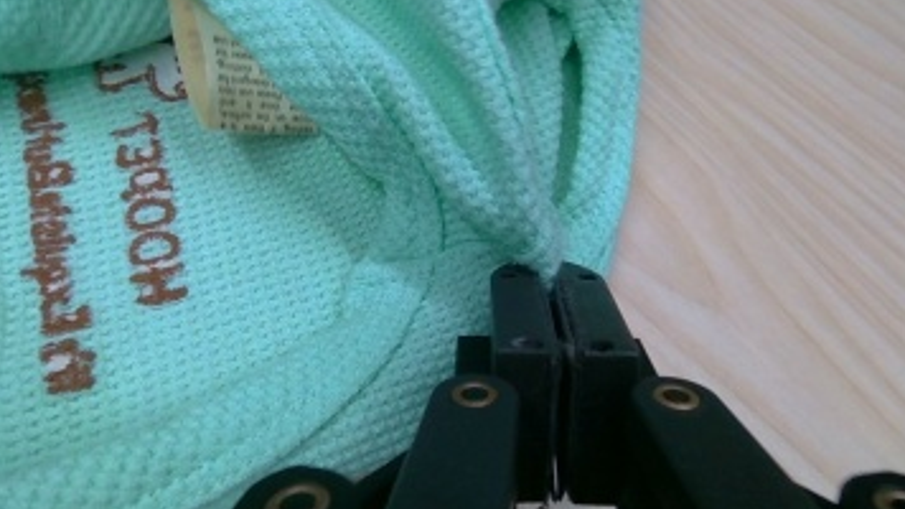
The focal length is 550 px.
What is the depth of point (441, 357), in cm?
9.5
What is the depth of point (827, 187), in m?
0.16
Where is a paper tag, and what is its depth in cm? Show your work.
Position in the image: (237, 67)
Endpoints: (189, 98), (244, 48)
Apparent size = √((244 - 189)² + (98 - 48)²) = 74 px
Physical size ≈ 1.3 cm
Distance = focal length · physical size / apparent size = 550 · 1.3 / 74 = 9.7 cm
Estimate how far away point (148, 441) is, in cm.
8.1
